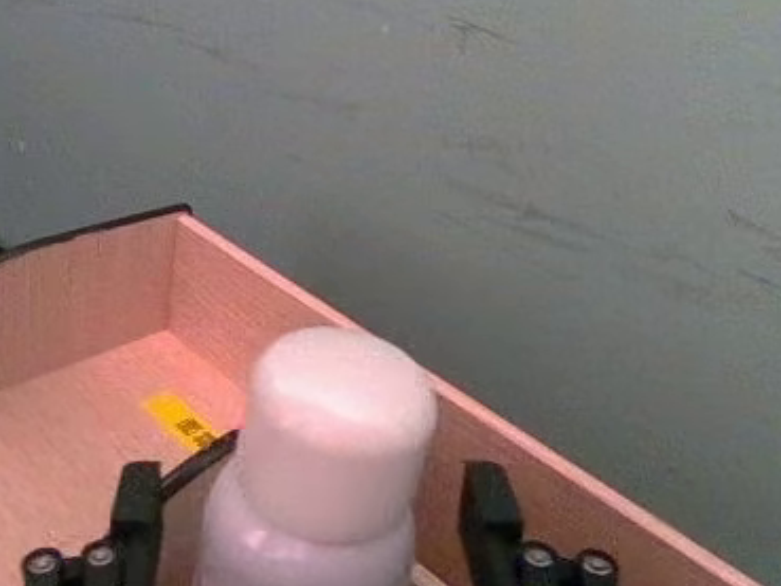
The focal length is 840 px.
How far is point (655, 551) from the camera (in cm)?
20.8
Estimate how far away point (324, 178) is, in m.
0.371
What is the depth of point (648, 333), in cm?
29.6
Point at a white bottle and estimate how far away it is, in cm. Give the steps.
Pixel: (305, 563)
Endpoints: (209, 494), (414, 529)
Span in pixels = sqrt((414 - 209)^2 + (529 - 494)^2) = 208 px
True span: about 4.1 cm
Depth = focal length * true span / span in pixels = 840 * 4.1 / 208 = 16.6 cm
